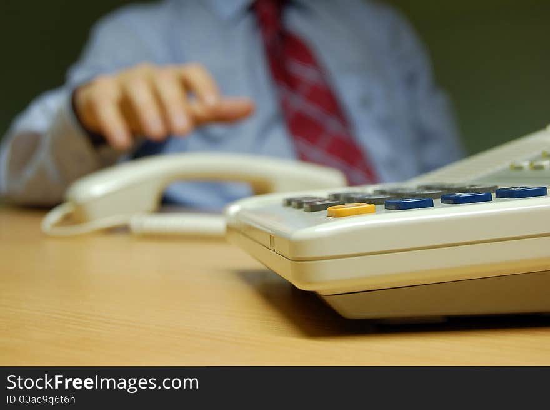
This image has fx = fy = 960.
Estimate the distance from the camera to the blue button located at (466, 198). Reply in plain English.
In this image, the depth of the blue button located at (466, 198) is roughly 0.304 m.
Estimate the distance from the camera to the telephone handset located at (162, 170). Reply in plain English.
In this image, the depth of the telephone handset located at (162, 170) is roughly 0.594 m.
Estimate the distance from the camera to the yellow button located at (350, 210). Reply in plain English.
In this image, the depth of the yellow button located at (350, 210) is roughly 0.302 m.
Estimate the distance from the camera to the gray button located at (477, 188). Reply in plain English.
In this image, the depth of the gray button located at (477, 188) is roughly 0.327 m.
Estimate the distance from the camera to the spot at pixel (307, 116). Reply in plain English.
In this image, the depth of the spot at pixel (307, 116) is roughly 0.854 m.
